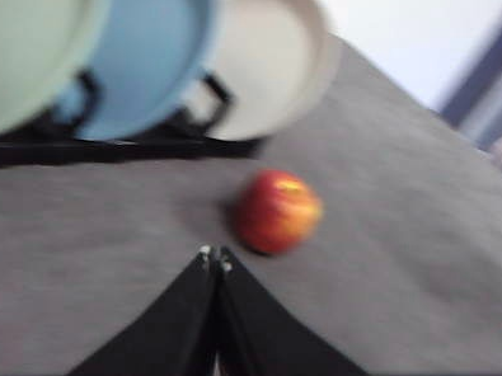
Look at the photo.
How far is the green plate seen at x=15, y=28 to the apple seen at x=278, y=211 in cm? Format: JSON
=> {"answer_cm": 27.9}
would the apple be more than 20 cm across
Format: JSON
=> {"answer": false}
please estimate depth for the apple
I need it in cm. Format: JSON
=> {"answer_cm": 50.9}
